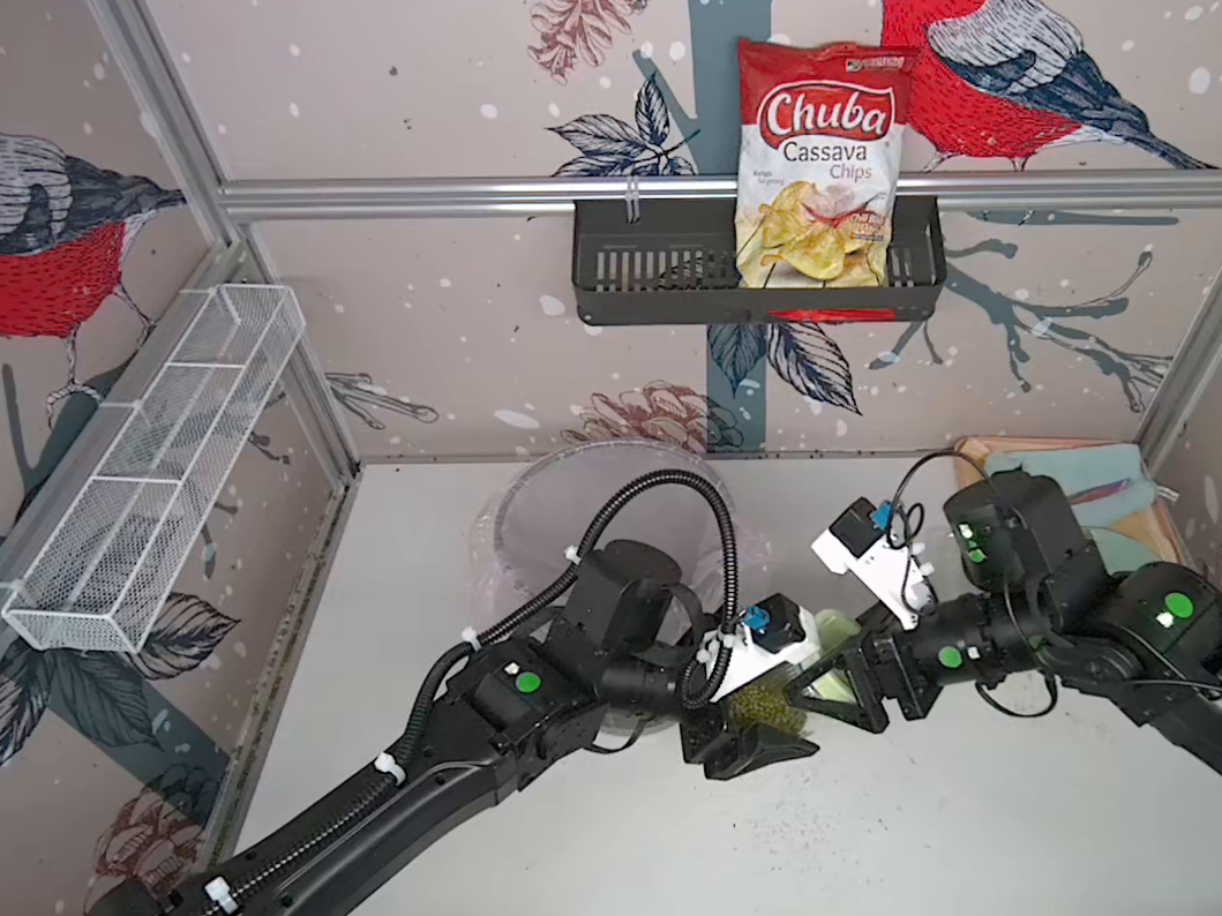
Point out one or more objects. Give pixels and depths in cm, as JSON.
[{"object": "Chuba cassava chips bag", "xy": [819, 128], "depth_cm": 86.0}, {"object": "white wire mesh shelf", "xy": [227, 353], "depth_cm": 92.9}]
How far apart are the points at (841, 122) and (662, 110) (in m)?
0.205
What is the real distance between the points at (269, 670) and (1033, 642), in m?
0.947
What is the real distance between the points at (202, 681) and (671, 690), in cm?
64.4
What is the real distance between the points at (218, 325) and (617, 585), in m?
0.671
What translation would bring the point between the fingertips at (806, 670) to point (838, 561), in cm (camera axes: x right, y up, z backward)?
1.6, 8.8, 5.8
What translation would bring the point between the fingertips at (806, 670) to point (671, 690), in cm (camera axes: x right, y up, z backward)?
-10.4, -0.6, 4.9
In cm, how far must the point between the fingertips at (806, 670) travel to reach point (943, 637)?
12.7
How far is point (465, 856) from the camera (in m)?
0.880
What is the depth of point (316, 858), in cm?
43.8
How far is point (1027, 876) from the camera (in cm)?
85.9
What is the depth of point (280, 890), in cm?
42.5
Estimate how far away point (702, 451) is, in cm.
129.0
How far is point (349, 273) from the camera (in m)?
1.051
